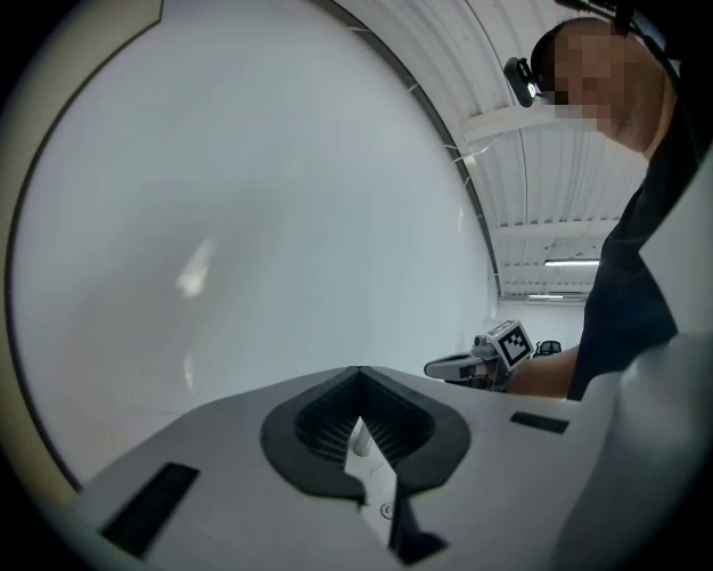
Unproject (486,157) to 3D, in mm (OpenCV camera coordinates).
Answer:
(1372, -1348, 1307)

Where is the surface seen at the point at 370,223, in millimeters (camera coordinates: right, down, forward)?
(45, -197, 534)

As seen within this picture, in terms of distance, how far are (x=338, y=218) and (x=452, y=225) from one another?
43.03 inches

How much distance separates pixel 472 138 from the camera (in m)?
1.027

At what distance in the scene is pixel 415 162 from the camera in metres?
0.781

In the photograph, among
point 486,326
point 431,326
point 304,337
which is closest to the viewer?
point 304,337

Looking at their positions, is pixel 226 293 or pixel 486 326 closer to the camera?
pixel 226 293

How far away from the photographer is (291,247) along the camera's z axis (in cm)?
35.8

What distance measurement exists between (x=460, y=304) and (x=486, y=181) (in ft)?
5.341

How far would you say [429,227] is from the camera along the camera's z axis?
0.855 m

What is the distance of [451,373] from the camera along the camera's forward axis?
0.887 ft

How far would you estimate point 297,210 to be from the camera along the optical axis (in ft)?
1.202

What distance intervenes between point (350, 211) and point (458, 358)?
45.6 cm

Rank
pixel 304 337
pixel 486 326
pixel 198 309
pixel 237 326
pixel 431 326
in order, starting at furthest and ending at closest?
pixel 486 326
pixel 431 326
pixel 304 337
pixel 237 326
pixel 198 309

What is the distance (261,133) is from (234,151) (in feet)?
0.277

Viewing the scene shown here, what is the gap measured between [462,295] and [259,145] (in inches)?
62.63

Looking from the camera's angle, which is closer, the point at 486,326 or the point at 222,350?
the point at 222,350

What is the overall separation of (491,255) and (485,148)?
104.02 inches

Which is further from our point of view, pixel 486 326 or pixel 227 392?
pixel 486 326

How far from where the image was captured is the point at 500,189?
1.635 meters

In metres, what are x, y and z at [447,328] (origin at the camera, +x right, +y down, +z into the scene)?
(0.595, 0.287, 1.045)

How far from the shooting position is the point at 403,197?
26.77 inches

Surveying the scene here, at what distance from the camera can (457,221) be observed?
4.193 ft
